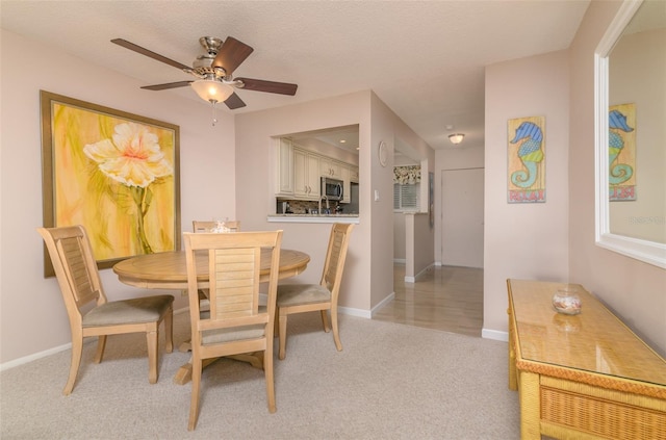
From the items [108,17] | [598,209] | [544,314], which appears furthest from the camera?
[108,17]

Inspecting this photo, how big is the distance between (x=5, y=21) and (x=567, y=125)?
13.3 feet

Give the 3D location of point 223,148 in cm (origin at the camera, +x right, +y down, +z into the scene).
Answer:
(-142, -93, 388)

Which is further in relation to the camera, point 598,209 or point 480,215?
point 480,215

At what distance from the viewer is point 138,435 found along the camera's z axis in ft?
4.87

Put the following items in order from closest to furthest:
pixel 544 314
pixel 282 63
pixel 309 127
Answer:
pixel 544 314 → pixel 282 63 → pixel 309 127

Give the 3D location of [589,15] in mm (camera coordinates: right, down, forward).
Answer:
(1569, -1254, 1830)

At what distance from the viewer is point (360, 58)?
251 cm

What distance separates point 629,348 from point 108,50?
3.58 meters

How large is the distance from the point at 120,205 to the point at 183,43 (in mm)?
1581

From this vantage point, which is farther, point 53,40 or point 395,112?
point 395,112

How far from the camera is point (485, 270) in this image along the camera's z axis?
2654mm

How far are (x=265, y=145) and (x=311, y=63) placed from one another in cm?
142

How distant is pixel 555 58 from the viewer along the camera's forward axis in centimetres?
237

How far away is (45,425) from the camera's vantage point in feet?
5.08

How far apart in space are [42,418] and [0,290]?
1.11 meters

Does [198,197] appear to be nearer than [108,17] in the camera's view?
No

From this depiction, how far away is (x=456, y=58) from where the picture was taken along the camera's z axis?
2496 millimetres

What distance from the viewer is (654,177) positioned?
1.10 m

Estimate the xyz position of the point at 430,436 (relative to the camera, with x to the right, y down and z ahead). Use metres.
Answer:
(0.48, 1.07, 1.48)

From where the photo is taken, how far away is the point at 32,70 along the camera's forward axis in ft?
7.36

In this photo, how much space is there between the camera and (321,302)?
7.58ft

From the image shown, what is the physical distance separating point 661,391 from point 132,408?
229 cm
